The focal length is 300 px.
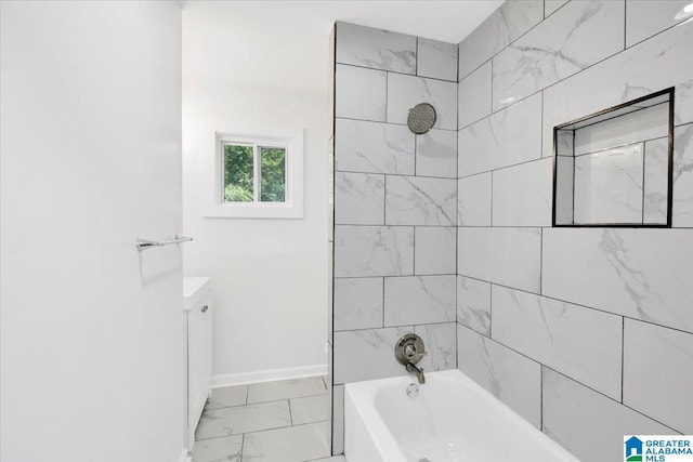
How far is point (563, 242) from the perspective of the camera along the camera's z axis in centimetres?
131

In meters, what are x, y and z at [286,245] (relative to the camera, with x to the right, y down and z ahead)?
(-0.53, 0.13, 2.69)

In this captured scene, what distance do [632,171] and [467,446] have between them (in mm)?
1594

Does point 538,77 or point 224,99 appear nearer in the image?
point 538,77

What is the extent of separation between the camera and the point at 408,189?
6.28ft

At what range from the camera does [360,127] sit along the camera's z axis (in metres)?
1.83

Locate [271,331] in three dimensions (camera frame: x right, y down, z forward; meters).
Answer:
(-0.66, 0.89, 2.66)

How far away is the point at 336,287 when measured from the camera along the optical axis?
182 centimetres

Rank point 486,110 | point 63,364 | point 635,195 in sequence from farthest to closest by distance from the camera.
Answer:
point 486,110, point 635,195, point 63,364

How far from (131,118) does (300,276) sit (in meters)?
1.89

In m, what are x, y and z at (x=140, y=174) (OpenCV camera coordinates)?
(-0.77, -0.21, 1.13)

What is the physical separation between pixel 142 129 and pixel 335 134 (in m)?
0.97

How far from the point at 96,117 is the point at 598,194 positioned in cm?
177

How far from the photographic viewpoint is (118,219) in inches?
37.9

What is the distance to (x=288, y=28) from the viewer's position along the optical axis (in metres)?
1.87

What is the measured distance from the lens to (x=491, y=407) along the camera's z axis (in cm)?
164

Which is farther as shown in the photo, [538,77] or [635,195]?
[538,77]

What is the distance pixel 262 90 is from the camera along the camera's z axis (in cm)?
262

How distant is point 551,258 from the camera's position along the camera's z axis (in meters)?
1.37

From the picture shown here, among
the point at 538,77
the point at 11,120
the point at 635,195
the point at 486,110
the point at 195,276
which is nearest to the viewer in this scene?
the point at 11,120

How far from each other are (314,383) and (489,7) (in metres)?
2.93

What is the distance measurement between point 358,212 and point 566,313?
1125 millimetres
